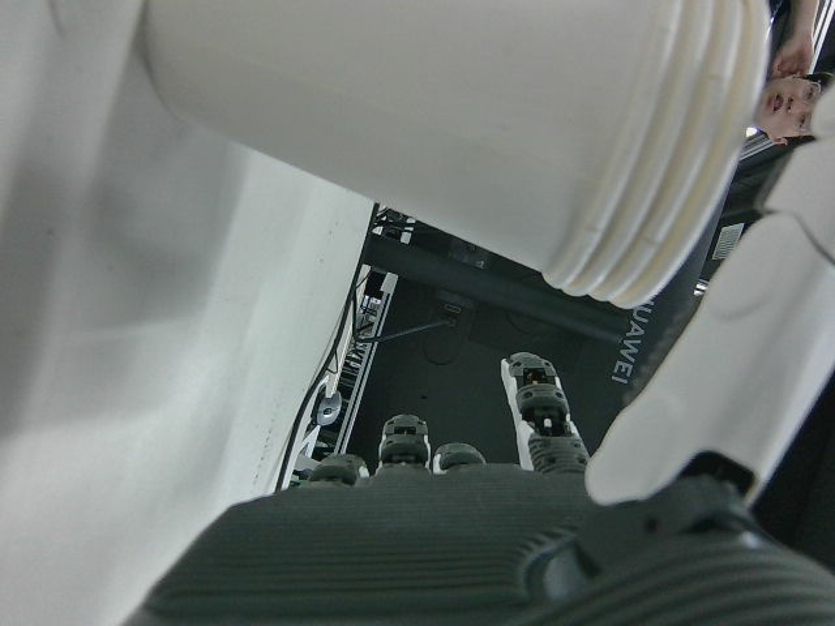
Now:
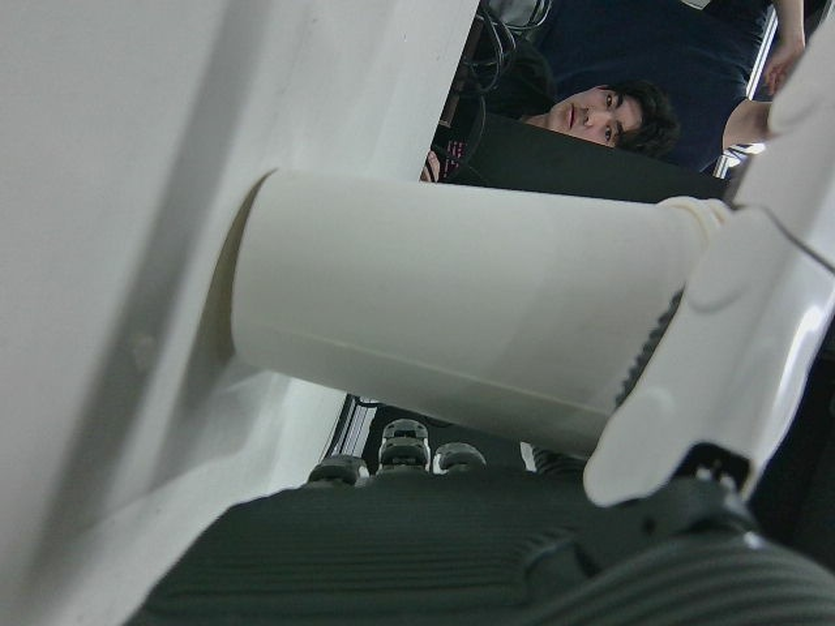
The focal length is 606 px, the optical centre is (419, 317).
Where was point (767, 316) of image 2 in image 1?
moved
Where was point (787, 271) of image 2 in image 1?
moved
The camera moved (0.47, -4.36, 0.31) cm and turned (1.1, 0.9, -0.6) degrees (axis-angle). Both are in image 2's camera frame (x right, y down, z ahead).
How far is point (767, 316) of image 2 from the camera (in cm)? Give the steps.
Match in image 1: it moved, so can't triangulate
Depth: about 8.4 cm
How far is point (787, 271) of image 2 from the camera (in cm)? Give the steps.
Match in image 1: it moved, so can't triangulate
Depth: about 8.3 cm
